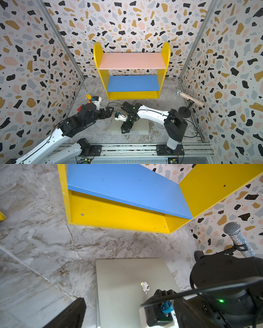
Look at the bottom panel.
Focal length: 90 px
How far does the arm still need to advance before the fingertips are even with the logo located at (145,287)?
0.19 meters
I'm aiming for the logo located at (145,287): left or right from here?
right
